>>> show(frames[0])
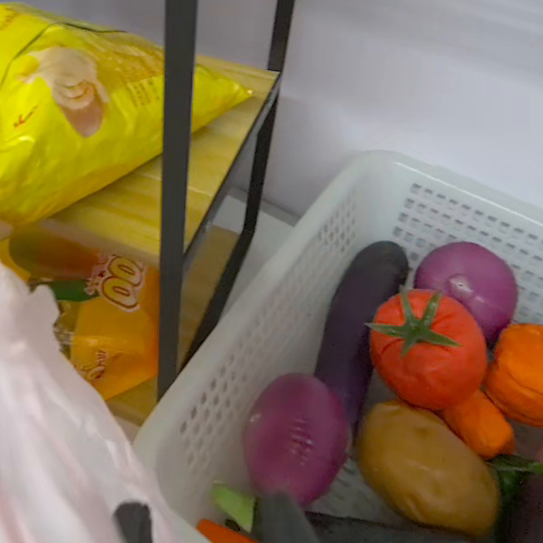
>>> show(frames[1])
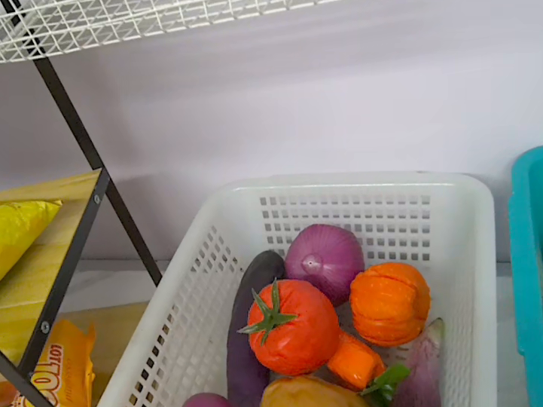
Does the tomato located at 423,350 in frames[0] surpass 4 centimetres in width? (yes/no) yes
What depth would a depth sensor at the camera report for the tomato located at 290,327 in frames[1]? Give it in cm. ~39.3 centimetres
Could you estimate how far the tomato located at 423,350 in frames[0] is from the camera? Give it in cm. ~36.4 centimetres
